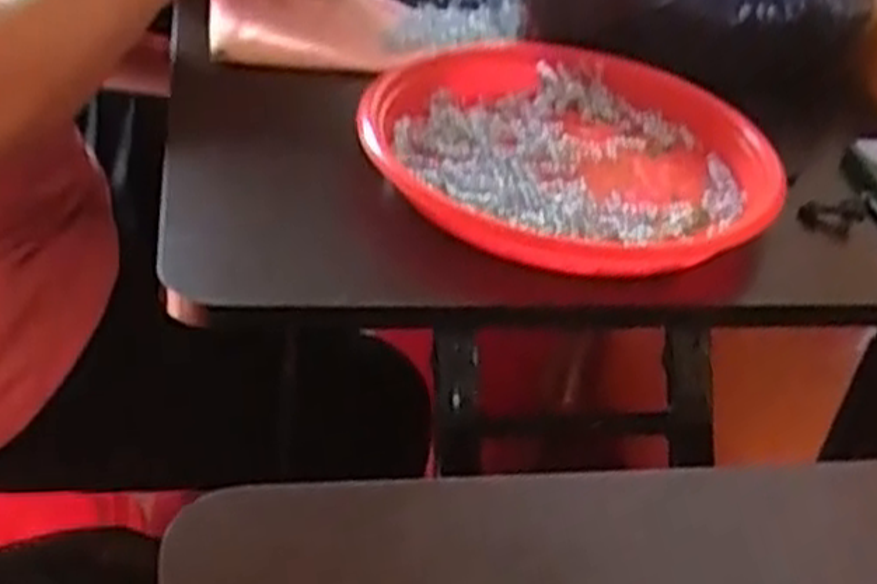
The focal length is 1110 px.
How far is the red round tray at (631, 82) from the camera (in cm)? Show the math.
Edge pixels: (356, 116), (783, 208)
Actual size: about 25.4 cm
Size in the image = sqrt((783 - 356)^2 + (208 - 116)^2) = 437 px
Distance from the camera = focal length * actual size / size in the image = 1110 * 25.4 / 437 = 64.5 cm
